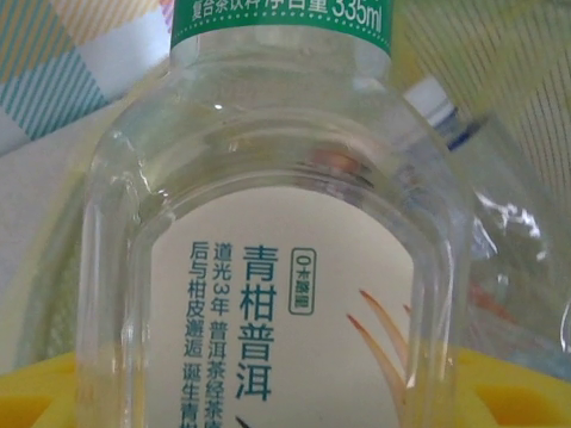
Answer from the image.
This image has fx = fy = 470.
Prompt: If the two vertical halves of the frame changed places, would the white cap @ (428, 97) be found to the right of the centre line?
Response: no

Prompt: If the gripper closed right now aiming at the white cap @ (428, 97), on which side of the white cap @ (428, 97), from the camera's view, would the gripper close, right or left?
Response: left

